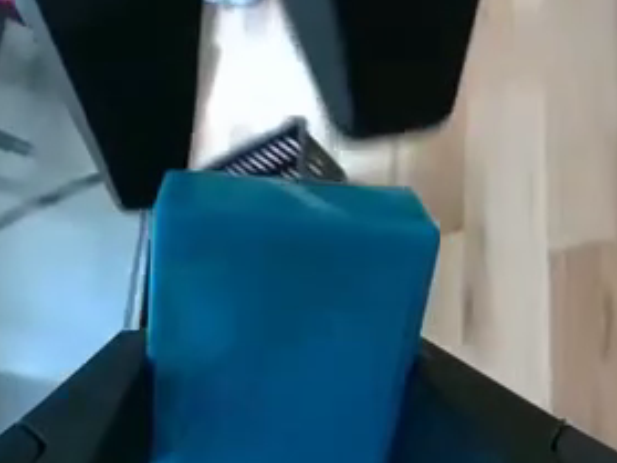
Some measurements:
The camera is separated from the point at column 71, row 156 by 3076 mm.
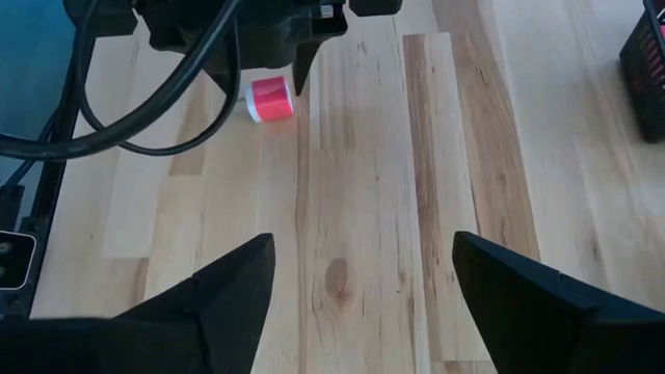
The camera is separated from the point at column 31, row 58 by 348 mm.
